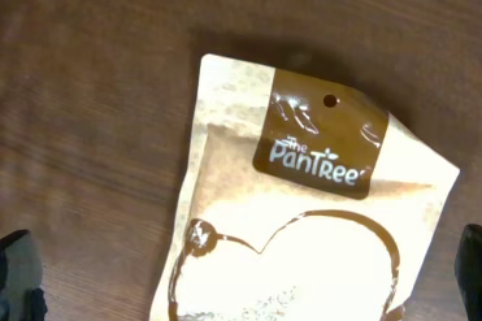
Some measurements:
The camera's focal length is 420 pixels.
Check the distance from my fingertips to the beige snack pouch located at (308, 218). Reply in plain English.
The fingertips are 160 mm from the beige snack pouch located at (308, 218).

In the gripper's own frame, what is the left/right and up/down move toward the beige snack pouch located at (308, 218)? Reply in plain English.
To line the gripper up with the beige snack pouch located at (308, 218) in its own frame, it should move 34 mm to the right and 98 mm down.

